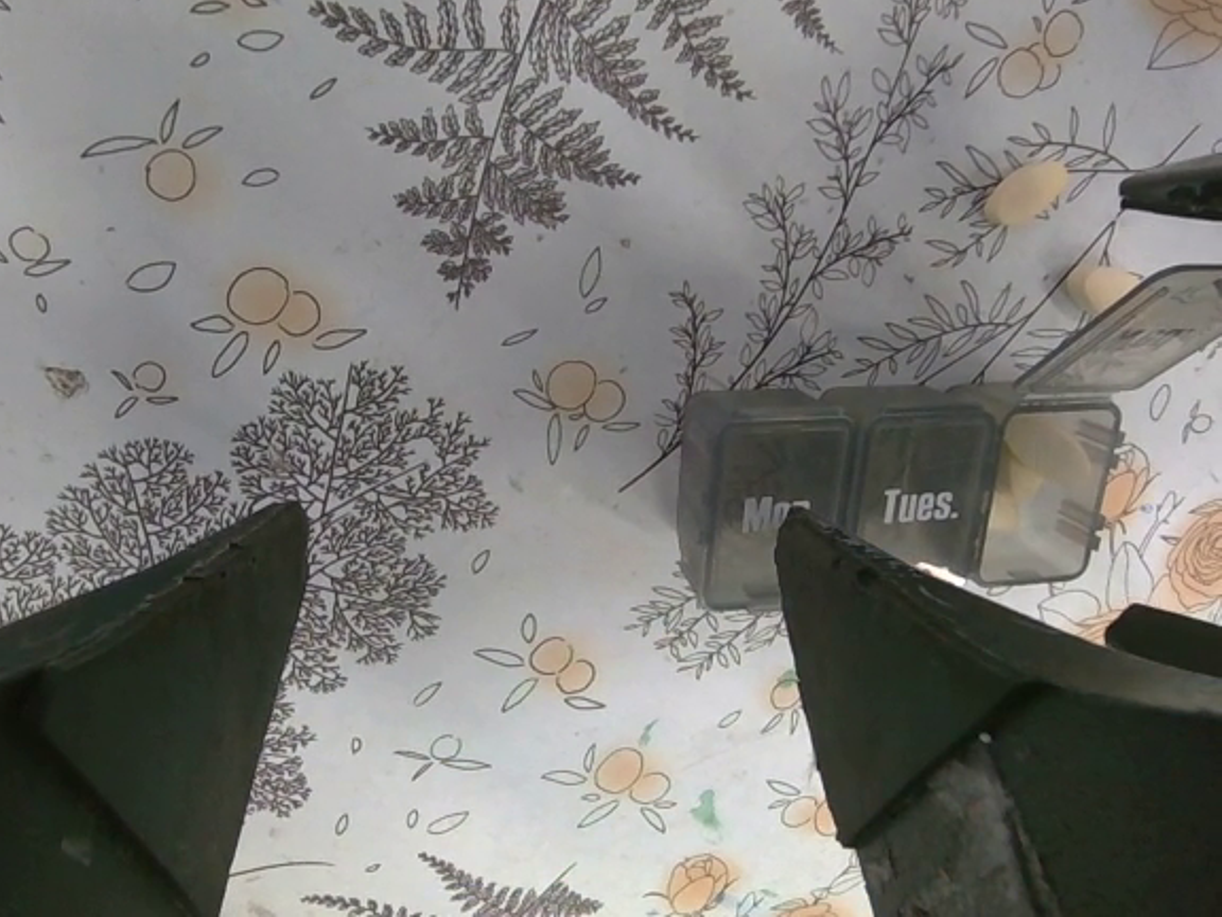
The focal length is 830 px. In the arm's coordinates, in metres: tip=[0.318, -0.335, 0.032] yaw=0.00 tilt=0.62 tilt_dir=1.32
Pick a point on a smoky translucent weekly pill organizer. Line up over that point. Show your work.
Smoky translucent weekly pill organizer: at (979, 482)
Going straight down, the gripper lands at: (520, 487)
Offset right in the image ≈ 0.086 m
Offset up in the image ≈ 0.005 m
Image right, in the arm's axes = (cos(yaw), sin(yaw)) = (cos(0.00), sin(0.00)) = (1.000, 0.000)
Image up, in the arm's axes = (-sin(yaw), cos(yaw)) = (0.000, 1.000)
Move = offset right × image right + offset up × image up = 0.086 × (1.000, 0.000) + 0.005 × (0.000, 1.000) = (0.086, 0.005) m
New position = tip + move = (0.318, -0.335) + (0.086, 0.005) = (0.404, -0.330) m
Distance to move = √(0.086² + 0.005²) = 0.086 m
Lined up before the move (within 0.02 m)? 0.086 ≥ 0.02, so no
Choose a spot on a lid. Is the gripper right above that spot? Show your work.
Lid: at (1167, 321)
Going straight down, the gripper lands at: (520, 487)
Offset right in the image ≈ 0.100 m
Offset up in the image ≈ 0.039 m
Image right, in the arm's axes = (cos(yaw), sin(yaw)) = (cos(0.00), sin(0.00)) = (1.000, 0.000)
Image up, in the arm's axes = (-sin(yaw), cos(yaw)) = (0.000, 1.000)
Move = offset right × image right + offset up × image up = 0.100 × (1.000, 0.000) + 0.039 × (0.000, 1.000) = (0.100, 0.039) m
New position = tip + move = (0.318, -0.335) + (0.100, 0.039) = (0.418, -0.296) m
Distance to move = √(0.100² + 0.039²) = 0.107 m
Lined up (within 0.02 m)? 0.107 ≥ 0.02, so no
